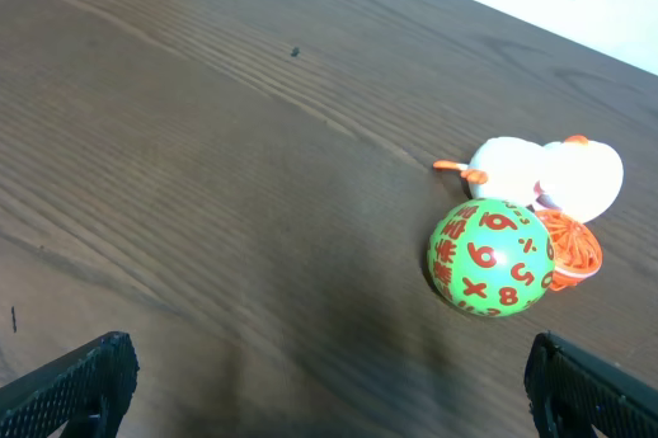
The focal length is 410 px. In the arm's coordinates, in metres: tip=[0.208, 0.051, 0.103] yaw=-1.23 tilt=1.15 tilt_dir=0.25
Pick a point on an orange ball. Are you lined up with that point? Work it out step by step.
Orange ball: pixel (576, 250)
Where the gripper would land if lowered vertically: below the picture
Gap right in the picture ≈ 0.182 m
Gap up in the picture ≈ 0.109 m
Picture right, in the arm's axes = (cos(yaw), sin(yaw)) = (cos(-1.23), sin(-1.23)) = (0.334, -0.942)
Picture up, in the arm's axes = (-sin(yaw), cos(yaw)) = (0.942, 0.334)
Move = gap right · picture right + gap up · picture up = 0.182 · (0.334, -0.942) + 0.109 · (0.942, 0.334) = (0.163, -0.135) m
New position = tip + move = (0.208, 0.051) + (0.163, -0.135) = (0.371, -0.084) m
Length of the move = √(0.163² + (-0.135)²) = 0.212 m
Lined up (within 0.02 m)? 0.212 ≥ 0.02, so no
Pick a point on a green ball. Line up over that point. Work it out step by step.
Green ball: pixel (489, 257)
Where the gripper would land if lowered vertically: below the picture
Gap right in the picture ≈ 0.097 m
Gap up in the picture ≈ 0.077 m
Picture right, in the arm's axes = (cos(yaw), sin(yaw)) = (cos(-1.23), sin(-1.23)) = (0.334, -0.942)
Picture up, in the arm's axes = (-sin(yaw), cos(yaw)) = (0.942, 0.334)
Move = gap right · picture right + gap up · picture up = 0.097 · (0.334, -0.942) + 0.077 · (0.942, 0.334) = (0.105, -0.066) m
New position = tip + move = (0.208, 0.051) + (0.105, -0.066) = (0.313, -0.015) m
Length of the move = √(0.105² + (-0.066)²) = 0.124 m
Lined up before the move (within 0.02 m)? 0.124 ≥ 0.02, so no
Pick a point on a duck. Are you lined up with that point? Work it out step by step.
Duck: pixel (550, 175)
Where the gripper would land if lowered vertically: below the picture
Gap right in the picture ≈ 0.165 m
Gap up in the picture ≈ 0.152 m
Picture right, in the arm's axes = (cos(yaw), sin(yaw)) = (cos(-1.23), sin(-1.23)) = (0.334, -0.942)
Picture up, in the arm's axes = (-sin(yaw), cos(yaw)) = (0.942, 0.334)
Move = gap right · picture right + gap up · picture up = 0.165 · (0.334, -0.942) + 0.152 · (0.942, 0.334) = (0.198, -0.105) m
New position = tip + move = (0.208, 0.051) + (0.198, -0.105) = (0.406, -0.054) m
Length of the move = √(0.198² + (-0.105)²) = 0.224 m
Lined up (within 0.02 m)? 0.224 ≥ 0.02, so no
